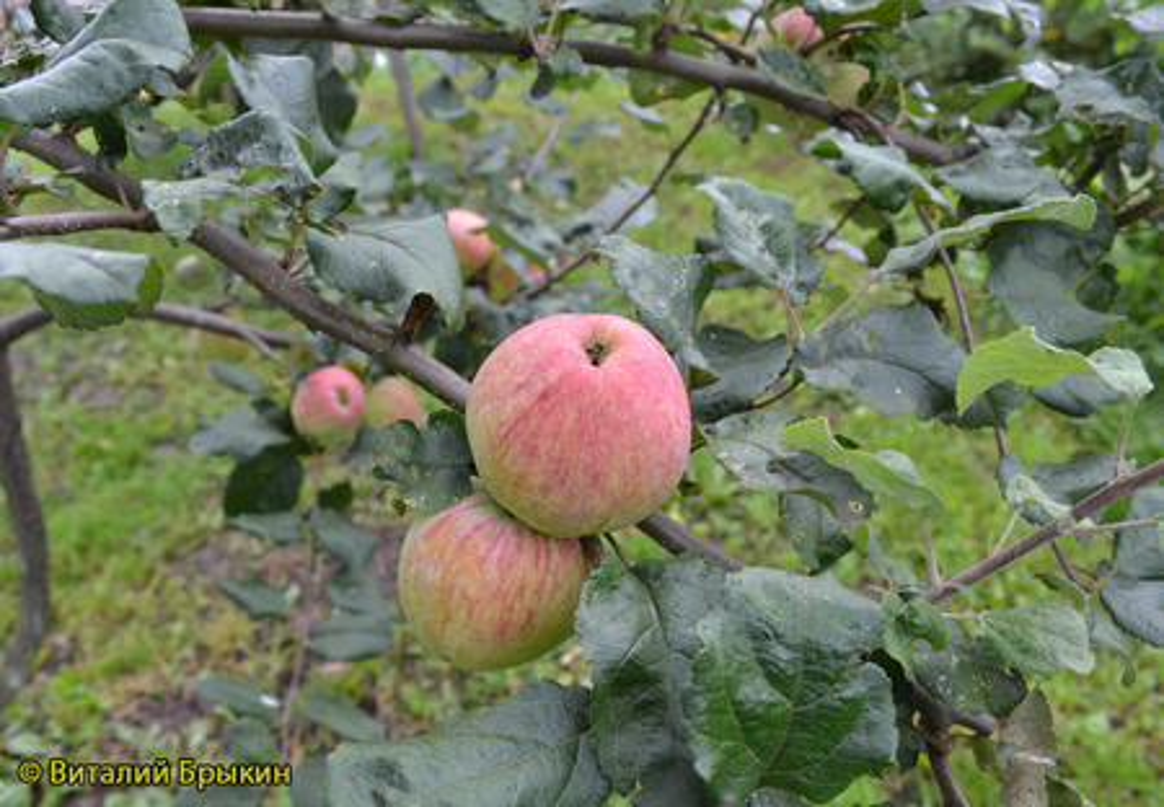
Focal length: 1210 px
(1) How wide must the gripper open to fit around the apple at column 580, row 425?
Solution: 72 millimetres
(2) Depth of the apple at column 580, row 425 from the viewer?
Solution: 390 millimetres
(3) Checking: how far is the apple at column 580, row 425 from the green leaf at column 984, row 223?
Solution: 147 millimetres
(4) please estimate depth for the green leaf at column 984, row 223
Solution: 394 millimetres
